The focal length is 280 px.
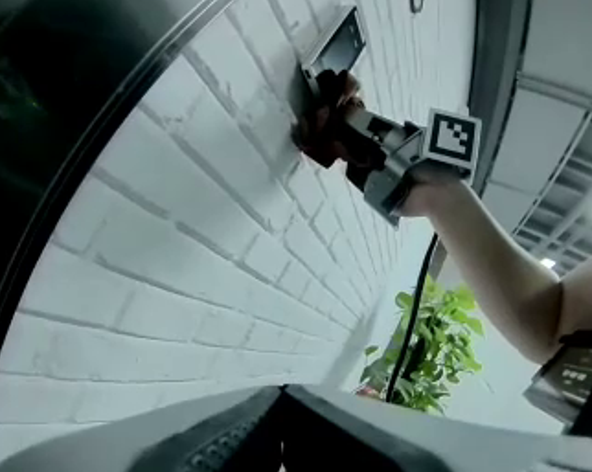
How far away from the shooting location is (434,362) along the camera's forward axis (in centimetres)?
129.6

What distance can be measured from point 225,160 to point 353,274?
65.3 centimetres

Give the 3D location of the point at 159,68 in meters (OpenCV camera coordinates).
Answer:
(-0.103, -0.131, 0.184)

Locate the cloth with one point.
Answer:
[326, 123]

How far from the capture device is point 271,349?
55.5 centimetres

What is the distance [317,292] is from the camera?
655 mm

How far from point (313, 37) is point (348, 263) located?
572 millimetres

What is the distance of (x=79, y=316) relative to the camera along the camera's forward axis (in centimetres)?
20.4

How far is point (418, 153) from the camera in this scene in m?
0.304

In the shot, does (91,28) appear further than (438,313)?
No

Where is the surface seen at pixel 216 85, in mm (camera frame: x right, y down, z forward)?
(-77, -149, 251)

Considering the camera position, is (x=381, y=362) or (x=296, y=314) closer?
(x=296, y=314)

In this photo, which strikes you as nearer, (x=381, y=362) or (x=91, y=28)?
(x=91, y=28)

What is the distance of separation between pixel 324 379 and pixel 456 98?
1.811 m

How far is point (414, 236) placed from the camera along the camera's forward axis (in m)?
1.702

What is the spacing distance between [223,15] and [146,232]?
0.728 ft

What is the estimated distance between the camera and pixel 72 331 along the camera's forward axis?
7.90 inches

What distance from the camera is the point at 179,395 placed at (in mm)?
355
